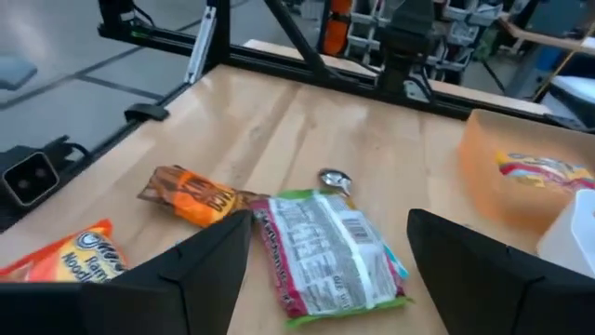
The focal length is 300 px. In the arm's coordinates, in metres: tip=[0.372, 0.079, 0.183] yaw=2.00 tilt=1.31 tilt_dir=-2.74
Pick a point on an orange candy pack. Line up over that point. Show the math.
Orange candy pack: pixel (190, 196)
Spot straight below the gripper: below the picture
Offset right in the picture ≈ -0.108 m
Offset up in the picture ≈ 0.160 m
Picture right, in the arm's axes = (cos(yaw), sin(yaw)) = (cos(2.00), sin(2.00)) = (-0.416, 0.909)
Picture up, in the arm's axes = (-sin(yaw), cos(yaw)) = (-0.909, -0.416)
Move = offset right · picture right + offset up · picture up = -0.108 · (-0.416, 0.909) + 0.160 · (-0.909, -0.416) = (-0.101, -0.165) m
Goal = tip + move = (0.372, 0.079) + (-0.101, -0.165) = (0.271, -0.086) m
Distance to move = √((-0.101)² + (-0.165)²) = 0.193 m
Lined up before moving (within 0.02 m)? 0.193 ≥ 0.02, so no
